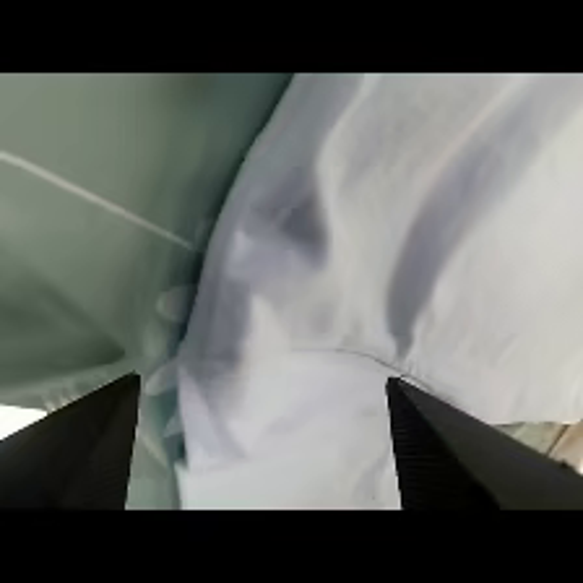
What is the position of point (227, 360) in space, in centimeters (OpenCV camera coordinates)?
(-1.5, 2.0, 21.4)

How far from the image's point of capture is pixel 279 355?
0.236 meters

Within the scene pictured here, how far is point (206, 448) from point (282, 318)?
0.185 ft

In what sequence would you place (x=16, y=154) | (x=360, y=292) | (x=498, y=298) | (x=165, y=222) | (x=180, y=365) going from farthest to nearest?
(x=498, y=298), (x=360, y=292), (x=180, y=365), (x=165, y=222), (x=16, y=154)

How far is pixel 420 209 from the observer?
10.20 inches

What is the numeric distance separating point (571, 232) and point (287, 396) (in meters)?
0.252

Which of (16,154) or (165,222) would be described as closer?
(16,154)

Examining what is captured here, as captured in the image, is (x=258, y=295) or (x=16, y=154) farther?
(x=258, y=295)

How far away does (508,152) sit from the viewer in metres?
0.289

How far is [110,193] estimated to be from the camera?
15.1cm

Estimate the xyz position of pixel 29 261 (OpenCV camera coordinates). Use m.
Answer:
(-0.056, -0.009, 0.146)

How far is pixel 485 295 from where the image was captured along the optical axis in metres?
0.350

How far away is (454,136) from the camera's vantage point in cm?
24.8

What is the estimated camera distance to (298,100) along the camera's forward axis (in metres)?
0.179

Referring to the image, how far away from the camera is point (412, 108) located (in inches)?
8.61

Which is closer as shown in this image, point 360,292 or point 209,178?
point 209,178

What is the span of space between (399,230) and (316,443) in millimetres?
108

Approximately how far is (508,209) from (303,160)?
167mm

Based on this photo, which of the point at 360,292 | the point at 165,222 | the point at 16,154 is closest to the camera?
the point at 16,154

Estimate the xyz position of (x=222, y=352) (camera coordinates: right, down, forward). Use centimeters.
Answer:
(-1.6, 1.7, 21.0)

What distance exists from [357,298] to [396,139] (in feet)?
0.217

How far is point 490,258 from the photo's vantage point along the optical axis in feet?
1.084

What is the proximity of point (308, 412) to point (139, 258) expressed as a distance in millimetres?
132
